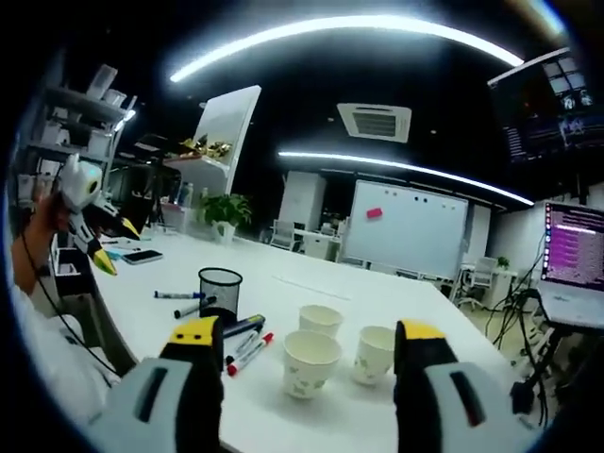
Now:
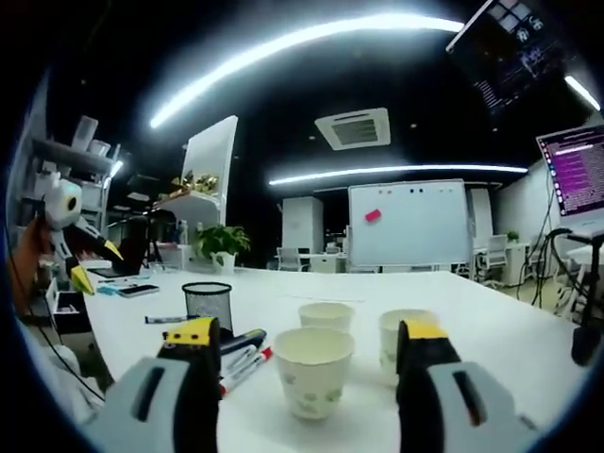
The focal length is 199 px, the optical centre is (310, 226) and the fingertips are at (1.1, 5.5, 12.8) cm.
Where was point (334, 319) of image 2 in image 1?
[328, 326]
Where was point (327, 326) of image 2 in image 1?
[323, 332]
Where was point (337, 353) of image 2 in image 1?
[329, 356]
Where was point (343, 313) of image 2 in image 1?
[335, 320]
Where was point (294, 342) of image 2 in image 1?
[299, 342]
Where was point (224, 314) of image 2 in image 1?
[231, 302]
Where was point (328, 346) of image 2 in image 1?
[321, 348]
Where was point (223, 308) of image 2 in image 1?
[231, 297]
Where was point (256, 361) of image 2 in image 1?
[259, 347]
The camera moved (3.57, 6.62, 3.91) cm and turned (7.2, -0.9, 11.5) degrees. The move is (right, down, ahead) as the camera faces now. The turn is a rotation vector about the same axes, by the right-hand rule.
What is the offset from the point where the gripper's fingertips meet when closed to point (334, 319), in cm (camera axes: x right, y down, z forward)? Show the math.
Same point in image 1: (328, 326)
Lens distortion: too large to triangulate
Estimated depth ≈ 21.3 cm
Right of the camera ≈ 2.8 cm
Down from the camera ≈ 10.8 cm
From the fingertips = (right, down, depth) − fingertips = (2.8, 10.8, 21.3) − (1.1, 5.5, 12.8) = (1.7, 5.3, 8.5) cm
Would closing now pinch that exact spot? no
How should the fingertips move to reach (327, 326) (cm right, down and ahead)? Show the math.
Same point in image 1: (323, 332)
Lens distortion: too large to triangulate
Estimated depth ≈ 21.3 cm
Right of the camera ≈ 2.0 cm
Down from the camera ≈ 11.7 cm
From the fingertips = (right, down, depth) − fingertips = (2.0, 11.7, 21.3) − (1.1, 5.5, 12.8) = (0.9, 6.2, 8.5) cm
Would closing now pinch that exact spot? no
